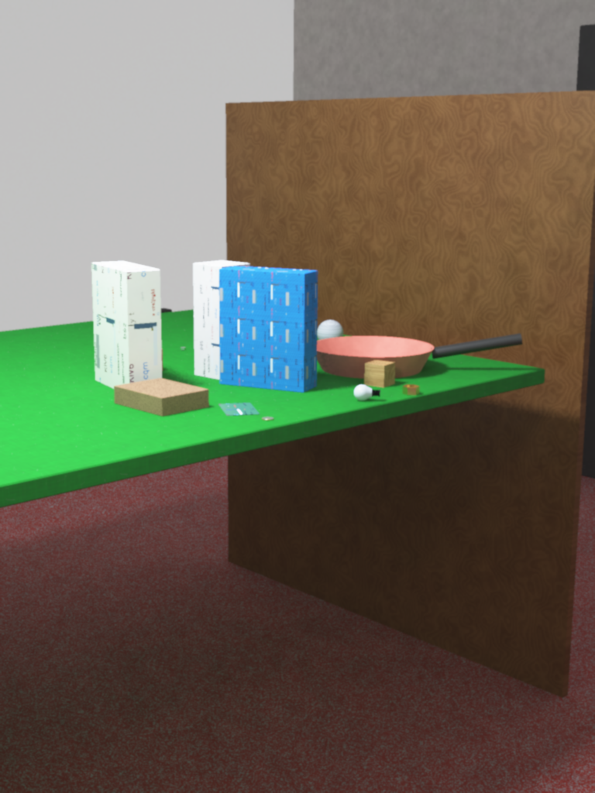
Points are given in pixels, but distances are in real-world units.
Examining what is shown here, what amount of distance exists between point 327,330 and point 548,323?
0.461m

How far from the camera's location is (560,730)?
7.646 feet

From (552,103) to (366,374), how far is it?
698 mm

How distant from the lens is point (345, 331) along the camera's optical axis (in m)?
2.790

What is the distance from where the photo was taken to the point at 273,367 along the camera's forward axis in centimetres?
202.0

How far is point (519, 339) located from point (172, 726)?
3.431 ft

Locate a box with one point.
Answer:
[161, 396]

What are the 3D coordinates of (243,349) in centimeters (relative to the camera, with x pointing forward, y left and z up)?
(203.8, 9.6, 8.3)

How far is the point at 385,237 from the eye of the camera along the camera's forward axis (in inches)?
104.46

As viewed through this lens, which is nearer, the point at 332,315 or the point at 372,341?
the point at 372,341

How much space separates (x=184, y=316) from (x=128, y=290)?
96.7cm

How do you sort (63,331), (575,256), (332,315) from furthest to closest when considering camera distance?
(332,315), (63,331), (575,256)

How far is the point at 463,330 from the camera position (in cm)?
252.4

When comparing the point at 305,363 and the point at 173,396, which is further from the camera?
the point at 305,363

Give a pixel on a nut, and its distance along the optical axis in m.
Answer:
(410, 389), 1.988 m

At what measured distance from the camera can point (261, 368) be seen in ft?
6.661

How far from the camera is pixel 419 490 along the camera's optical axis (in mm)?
2688

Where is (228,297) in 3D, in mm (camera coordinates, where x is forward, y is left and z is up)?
(2030, 121, 175)

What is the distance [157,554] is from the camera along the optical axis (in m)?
3.320
